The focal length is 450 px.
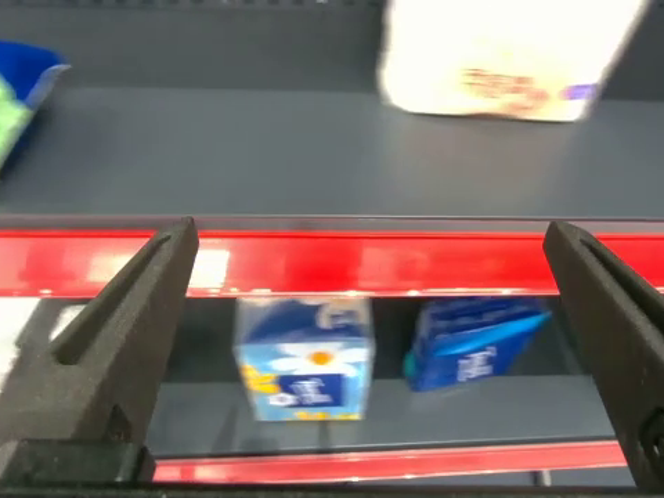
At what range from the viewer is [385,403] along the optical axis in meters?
0.628

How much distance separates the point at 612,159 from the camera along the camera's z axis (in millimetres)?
313

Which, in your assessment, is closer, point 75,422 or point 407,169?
point 75,422

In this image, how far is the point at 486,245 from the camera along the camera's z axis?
0.262m

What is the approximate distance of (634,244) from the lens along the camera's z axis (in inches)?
10.62

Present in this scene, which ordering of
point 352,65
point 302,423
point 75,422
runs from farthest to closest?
point 302,423
point 352,65
point 75,422

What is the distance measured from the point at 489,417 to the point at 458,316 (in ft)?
0.598

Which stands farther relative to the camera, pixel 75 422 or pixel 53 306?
pixel 53 306

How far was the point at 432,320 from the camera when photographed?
53.9 centimetres

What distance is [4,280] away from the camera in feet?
0.846

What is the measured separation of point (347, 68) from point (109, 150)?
20.3cm

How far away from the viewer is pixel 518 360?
0.677 metres

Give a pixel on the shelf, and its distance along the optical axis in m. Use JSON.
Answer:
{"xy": [350, 260], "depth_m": 0.263}

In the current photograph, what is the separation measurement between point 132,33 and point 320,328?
1.108 ft

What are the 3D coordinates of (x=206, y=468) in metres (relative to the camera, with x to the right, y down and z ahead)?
(-0.160, 0.281, 0.577)

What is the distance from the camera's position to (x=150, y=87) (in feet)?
1.170

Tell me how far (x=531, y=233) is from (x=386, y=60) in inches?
6.52

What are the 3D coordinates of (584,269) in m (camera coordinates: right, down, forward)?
(0.060, 0.005, 0.106)
